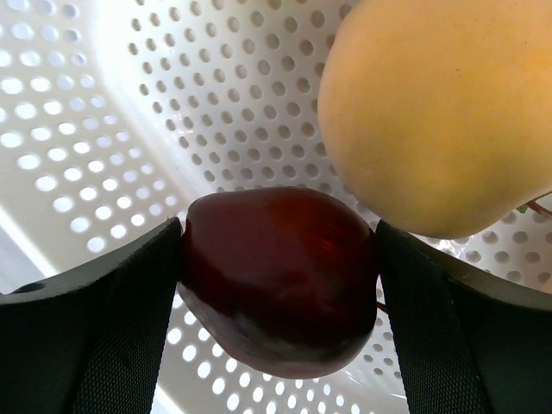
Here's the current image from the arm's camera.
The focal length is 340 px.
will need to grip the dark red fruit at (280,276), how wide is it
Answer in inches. 3.2 in
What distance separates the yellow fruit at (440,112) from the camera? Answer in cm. 8.3 cm
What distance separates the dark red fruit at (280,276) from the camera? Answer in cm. 12.2 cm
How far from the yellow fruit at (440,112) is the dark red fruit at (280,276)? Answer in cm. 7.5 cm
